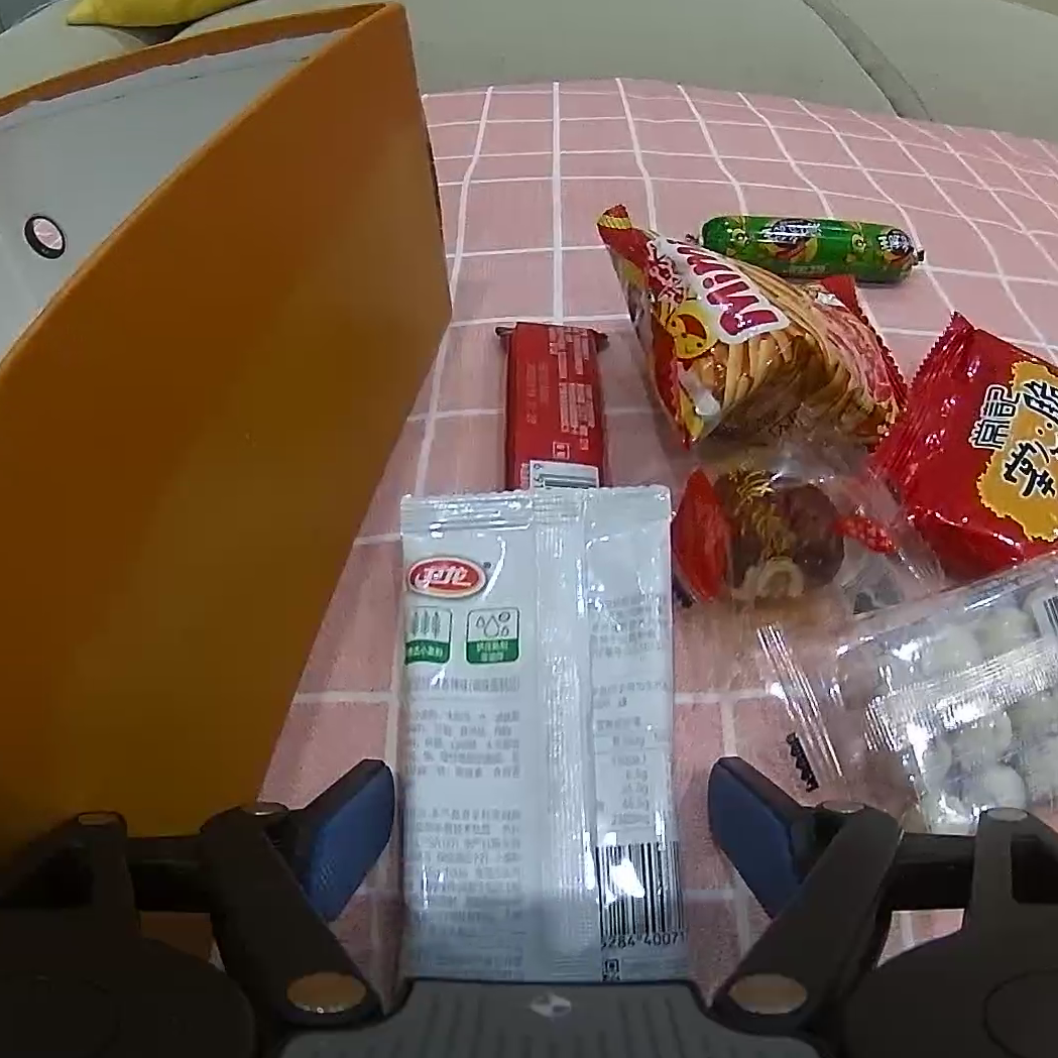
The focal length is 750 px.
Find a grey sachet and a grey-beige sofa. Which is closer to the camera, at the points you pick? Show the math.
Grey sachet: at (535, 717), depth ≈ 15.0 cm
Grey-beige sofa: at (647, 12), depth ≈ 44.9 cm
Depths: 15.0 < 44.9
Closer to the camera: grey sachet
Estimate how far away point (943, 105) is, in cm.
39.6
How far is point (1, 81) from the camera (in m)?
0.469
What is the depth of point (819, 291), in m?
0.195
